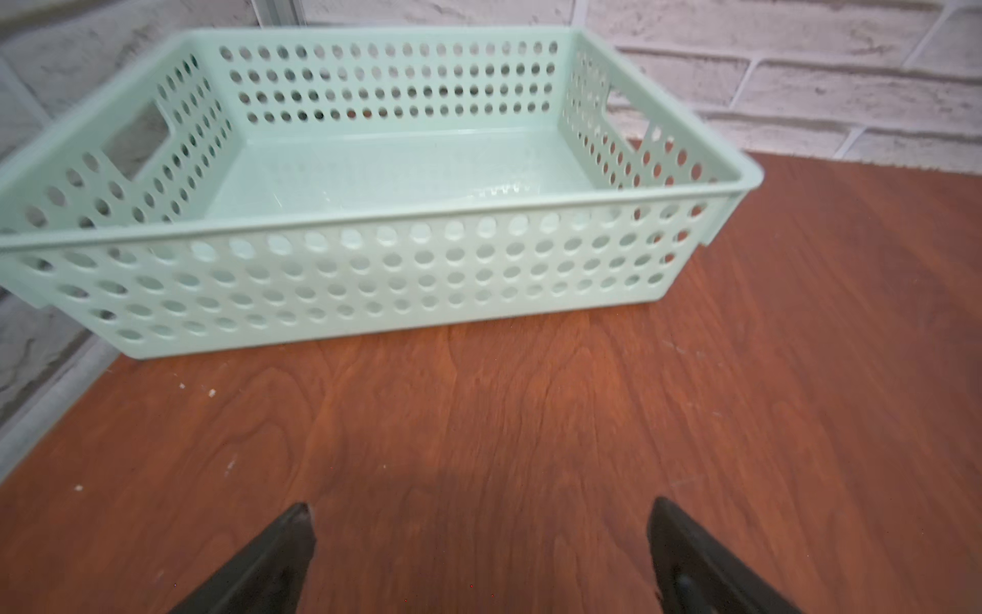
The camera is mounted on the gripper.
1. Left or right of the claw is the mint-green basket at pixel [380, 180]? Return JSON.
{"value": "left"}
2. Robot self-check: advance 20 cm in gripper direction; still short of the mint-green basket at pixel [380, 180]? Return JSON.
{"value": true}
